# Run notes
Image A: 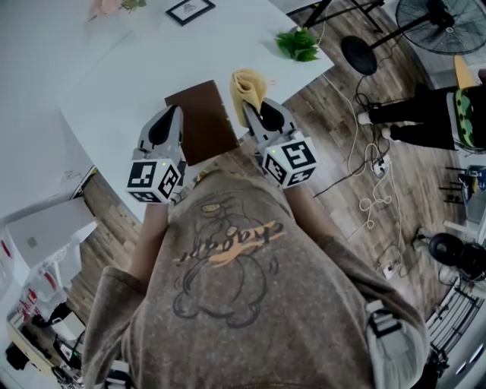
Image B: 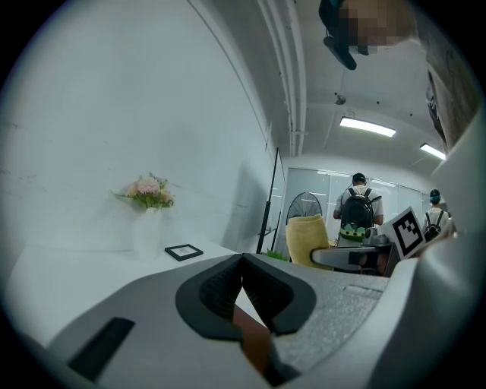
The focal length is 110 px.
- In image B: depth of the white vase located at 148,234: 0.319 m
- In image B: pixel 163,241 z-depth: 0.470 m
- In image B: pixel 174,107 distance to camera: 0.416 m
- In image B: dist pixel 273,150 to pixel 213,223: 2.125 m
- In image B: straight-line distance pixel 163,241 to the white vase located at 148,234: 0.187 m
